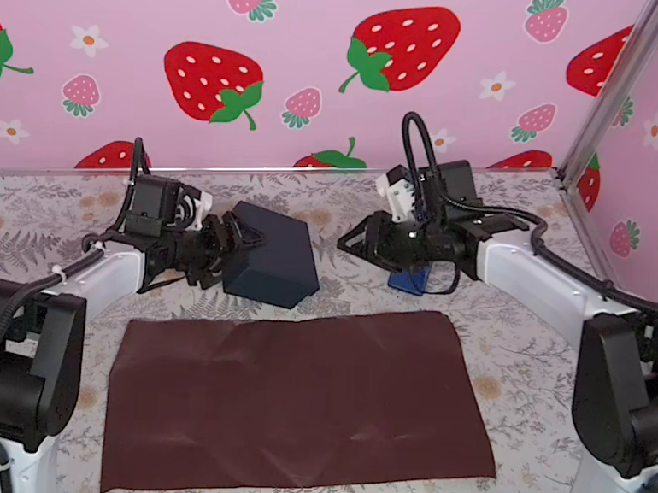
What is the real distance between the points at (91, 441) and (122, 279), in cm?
32.3
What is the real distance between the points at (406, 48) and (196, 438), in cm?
72.5
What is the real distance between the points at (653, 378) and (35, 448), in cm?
54.4
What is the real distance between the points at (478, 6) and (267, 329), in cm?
62.9
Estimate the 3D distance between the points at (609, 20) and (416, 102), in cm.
32.9
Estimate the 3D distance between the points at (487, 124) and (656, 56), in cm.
28.1
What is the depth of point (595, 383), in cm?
52.3
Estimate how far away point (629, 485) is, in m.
0.544
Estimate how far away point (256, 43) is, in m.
1.063
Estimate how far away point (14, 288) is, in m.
0.569
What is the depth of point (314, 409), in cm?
92.7
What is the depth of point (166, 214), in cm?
84.0
